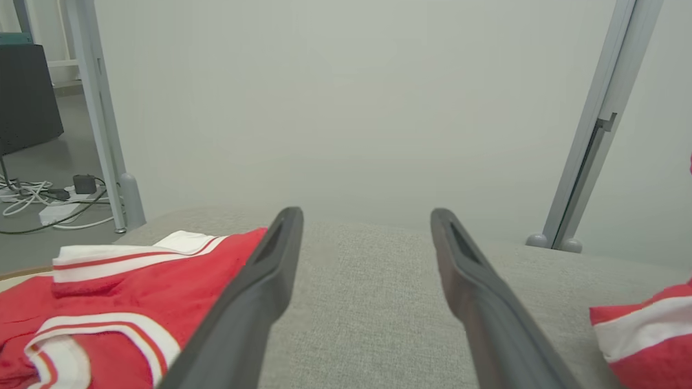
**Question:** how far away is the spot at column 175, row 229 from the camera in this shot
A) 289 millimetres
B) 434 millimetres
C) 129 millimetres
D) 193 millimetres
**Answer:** B)

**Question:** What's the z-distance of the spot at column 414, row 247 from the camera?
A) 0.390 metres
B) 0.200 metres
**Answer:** A)

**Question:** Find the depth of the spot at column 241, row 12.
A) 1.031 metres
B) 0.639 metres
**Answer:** B)

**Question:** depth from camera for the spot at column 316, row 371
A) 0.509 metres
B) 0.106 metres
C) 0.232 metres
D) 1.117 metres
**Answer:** C)

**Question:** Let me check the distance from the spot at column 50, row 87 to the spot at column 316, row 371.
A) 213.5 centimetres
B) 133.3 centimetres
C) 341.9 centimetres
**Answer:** A)

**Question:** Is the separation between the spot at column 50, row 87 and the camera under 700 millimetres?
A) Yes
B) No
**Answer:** B)

